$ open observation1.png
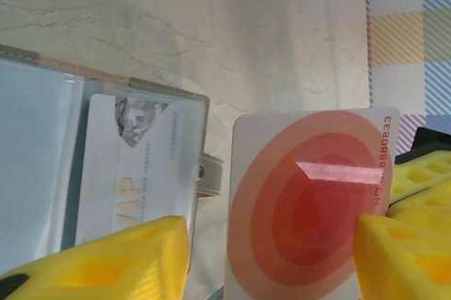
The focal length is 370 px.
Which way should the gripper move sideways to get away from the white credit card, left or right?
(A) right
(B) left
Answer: (A) right
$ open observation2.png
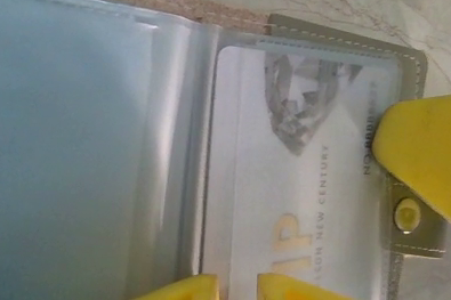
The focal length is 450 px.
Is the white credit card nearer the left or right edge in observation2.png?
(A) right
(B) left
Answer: (A) right
